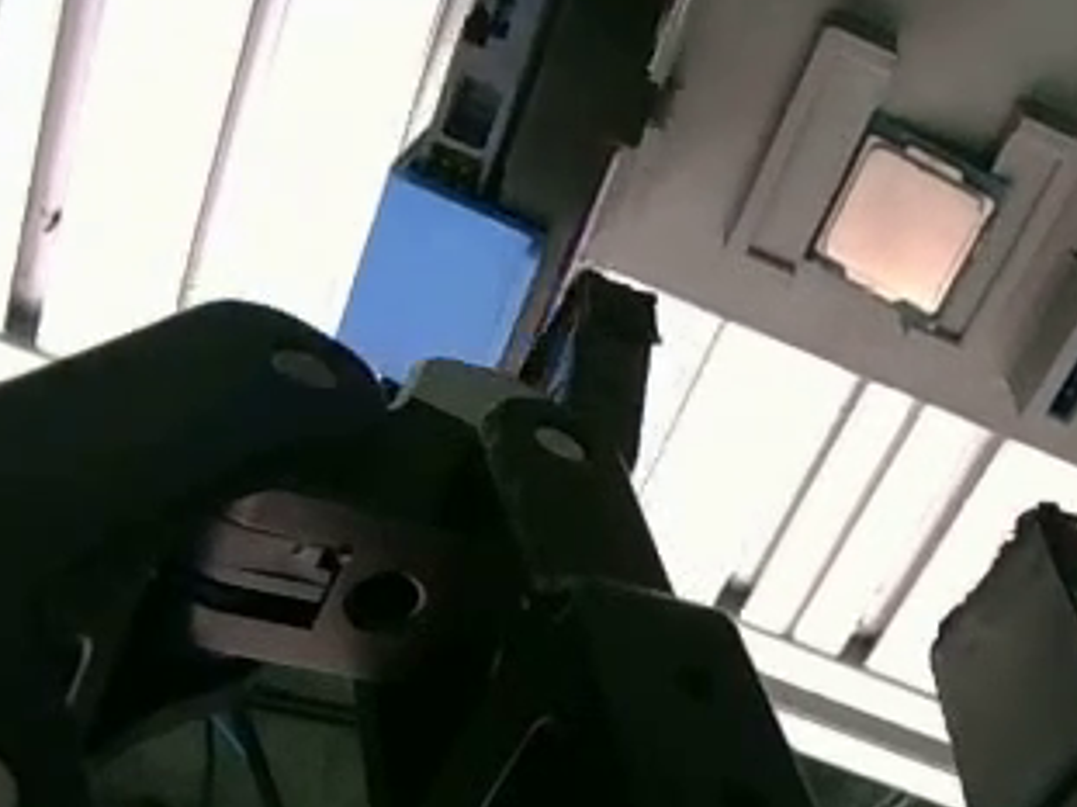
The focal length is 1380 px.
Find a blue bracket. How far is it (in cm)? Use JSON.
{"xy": [438, 275], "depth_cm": 17.3}
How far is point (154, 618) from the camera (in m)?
0.096
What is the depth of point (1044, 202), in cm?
30.9
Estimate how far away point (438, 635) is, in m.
0.104
